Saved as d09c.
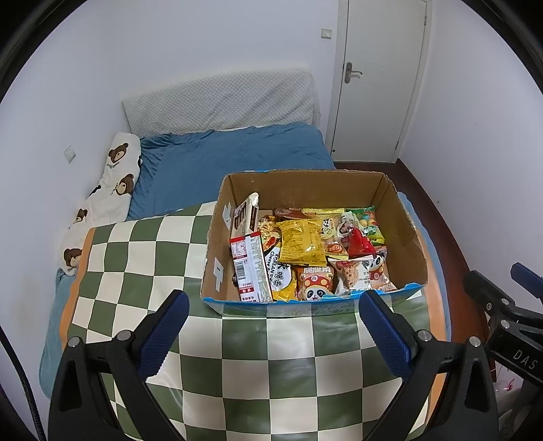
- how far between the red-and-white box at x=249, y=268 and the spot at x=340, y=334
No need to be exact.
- 0.18 m
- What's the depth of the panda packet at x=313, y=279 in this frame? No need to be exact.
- 0.30 m
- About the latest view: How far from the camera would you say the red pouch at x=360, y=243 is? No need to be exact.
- 0.32 m
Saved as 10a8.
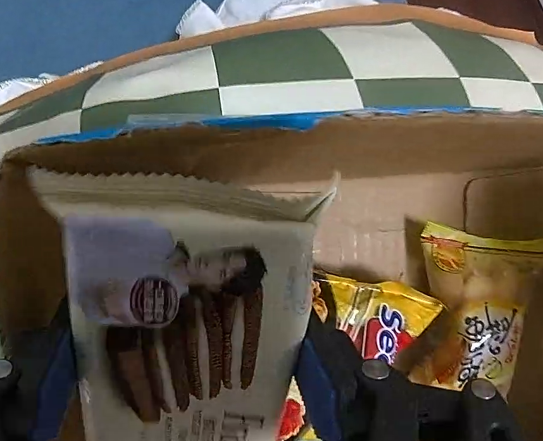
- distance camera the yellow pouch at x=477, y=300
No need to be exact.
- 0.16 m
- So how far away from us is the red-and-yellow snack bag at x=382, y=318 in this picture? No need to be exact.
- 0.16 m
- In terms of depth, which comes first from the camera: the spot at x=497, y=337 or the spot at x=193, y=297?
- the spot at x=193, y=297
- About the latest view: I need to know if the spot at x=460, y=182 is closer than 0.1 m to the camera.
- no
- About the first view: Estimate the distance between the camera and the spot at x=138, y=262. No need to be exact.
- 0.33 m
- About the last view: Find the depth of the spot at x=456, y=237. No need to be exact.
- 0.17 m
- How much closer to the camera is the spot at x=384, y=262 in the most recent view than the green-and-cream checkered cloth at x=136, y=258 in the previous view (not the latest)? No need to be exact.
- 0.15 m
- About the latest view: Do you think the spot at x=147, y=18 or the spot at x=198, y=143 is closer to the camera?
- the spot at x=198, y=143
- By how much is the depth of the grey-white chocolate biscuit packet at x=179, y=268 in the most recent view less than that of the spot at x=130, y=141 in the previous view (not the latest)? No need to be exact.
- 0.90 m
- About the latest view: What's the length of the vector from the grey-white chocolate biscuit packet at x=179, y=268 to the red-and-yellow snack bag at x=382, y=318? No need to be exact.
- 0.10 m
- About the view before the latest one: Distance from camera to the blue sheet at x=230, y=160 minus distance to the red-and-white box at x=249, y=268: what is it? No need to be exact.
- 0.76 m
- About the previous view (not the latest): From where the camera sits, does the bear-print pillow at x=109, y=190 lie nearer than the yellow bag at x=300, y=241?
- no
